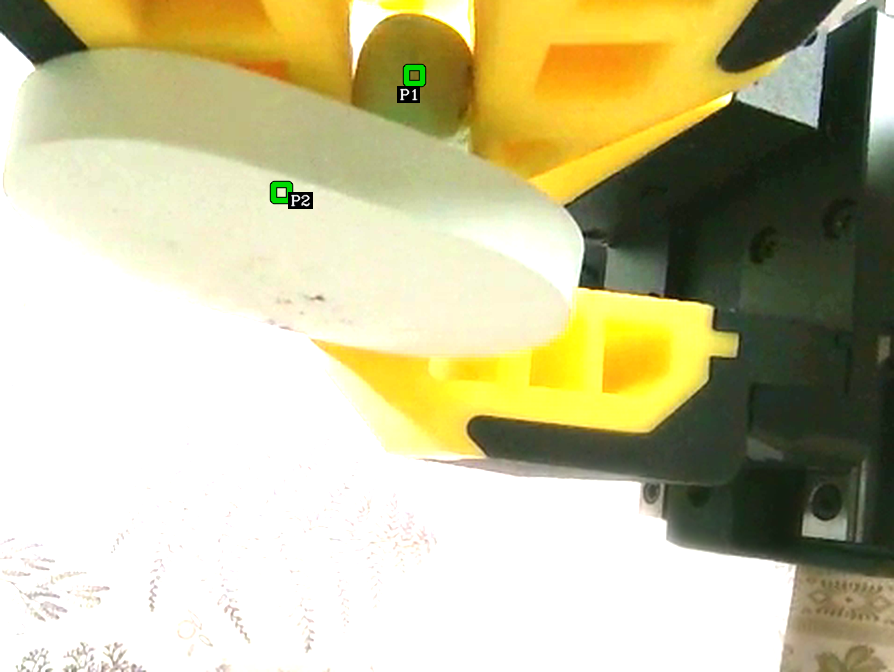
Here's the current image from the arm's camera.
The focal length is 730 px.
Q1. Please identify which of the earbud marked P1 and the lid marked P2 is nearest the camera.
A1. The lid.

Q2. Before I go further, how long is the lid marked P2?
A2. 2.1 in.

